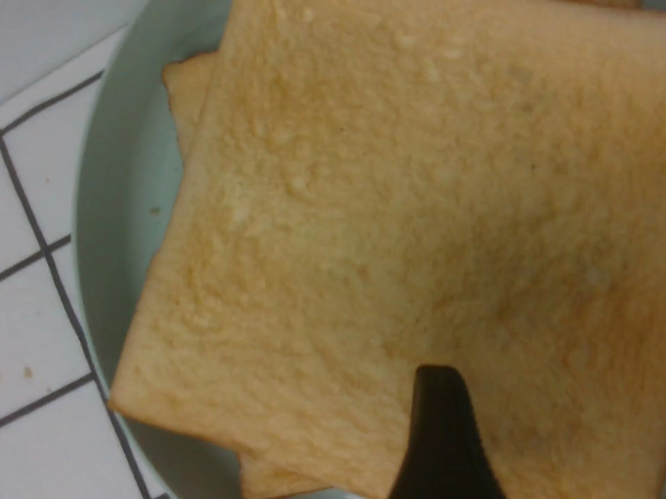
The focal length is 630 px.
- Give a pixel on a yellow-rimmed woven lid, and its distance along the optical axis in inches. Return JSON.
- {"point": null, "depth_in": null}
- Find the top toast slice. Give the pixel, then the depth in inches. Return JSON.
- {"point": [411, 229], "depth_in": 5.2}
